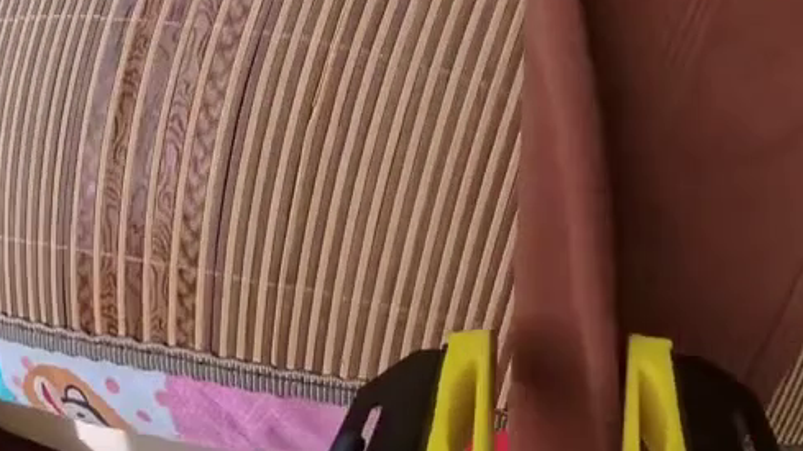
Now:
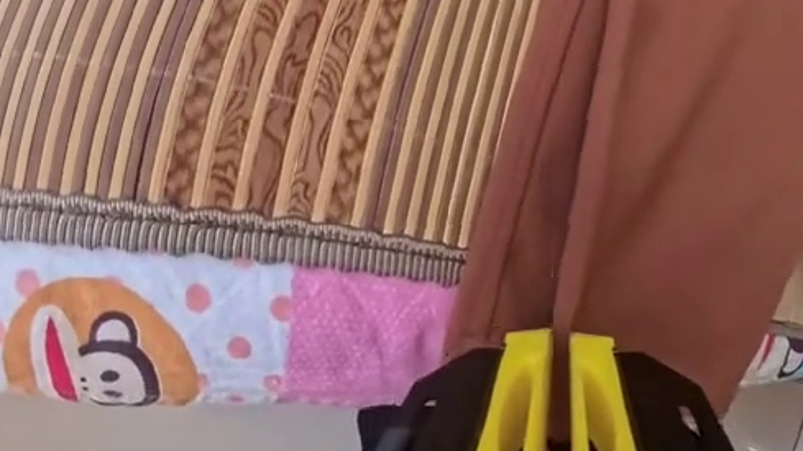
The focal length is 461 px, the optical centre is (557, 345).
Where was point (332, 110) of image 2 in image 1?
[166, 261]
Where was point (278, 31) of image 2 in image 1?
[119, 204]
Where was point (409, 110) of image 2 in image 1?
[225, 252]
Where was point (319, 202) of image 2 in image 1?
[169, 330]
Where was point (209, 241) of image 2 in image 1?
[108, 354]
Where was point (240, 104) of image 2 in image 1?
[107, 263]
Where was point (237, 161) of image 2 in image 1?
[113, 303]
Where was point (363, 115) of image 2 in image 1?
[190, 261]
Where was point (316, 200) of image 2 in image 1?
[167, 328]
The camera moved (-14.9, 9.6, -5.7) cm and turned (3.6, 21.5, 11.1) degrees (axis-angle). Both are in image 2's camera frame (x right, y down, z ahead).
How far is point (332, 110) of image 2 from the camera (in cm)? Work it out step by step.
Same point in image 1: (166, 261)
Lens distortion: too large to triangulate
Depth by eye ≈ 14.5 cm
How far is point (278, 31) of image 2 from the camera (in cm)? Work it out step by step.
Same point in image 1: (119, 204)
Lens distortion: too large to triangulate
Depth by eye ≈ 12.1 cm
